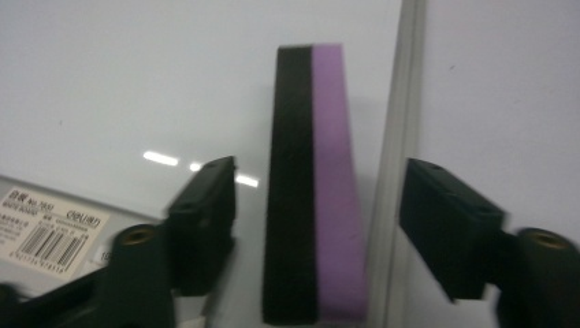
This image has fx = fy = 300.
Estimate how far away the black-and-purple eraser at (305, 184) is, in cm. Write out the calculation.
Actual span ≈ 2.8 cm
Edges: (270, 184), (356, 184)
Span in the image = 356 − 270 = 86 px
Distance = focal length × actual span ÷ span in the image = 300 × 2.8 ÷ 86 = 9.8 cm
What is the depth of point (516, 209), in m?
0.151
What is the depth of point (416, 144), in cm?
17.2
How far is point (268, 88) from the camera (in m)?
0.186
